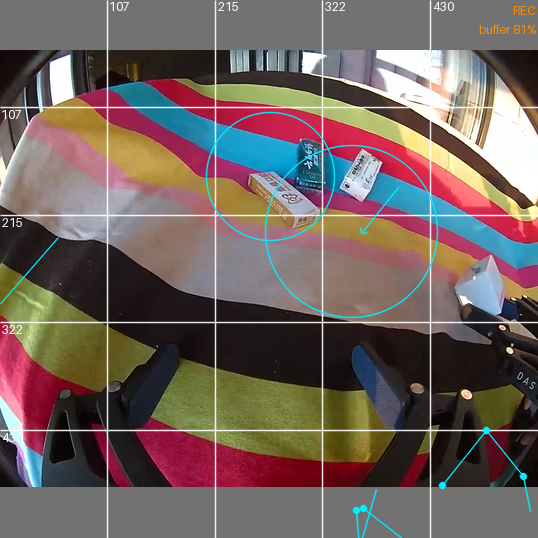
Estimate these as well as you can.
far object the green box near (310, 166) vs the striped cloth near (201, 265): the green box
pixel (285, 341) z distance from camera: 5 inches
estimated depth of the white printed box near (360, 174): 7 inches
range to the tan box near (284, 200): 7 inches
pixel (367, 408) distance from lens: 3 inches
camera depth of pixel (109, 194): 5 inches
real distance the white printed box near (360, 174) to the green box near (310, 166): 2 inches
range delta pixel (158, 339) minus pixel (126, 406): 2 inches
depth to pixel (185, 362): 4 inches
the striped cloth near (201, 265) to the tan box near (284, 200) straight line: 4 inches
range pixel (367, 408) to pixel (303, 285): 4 inches
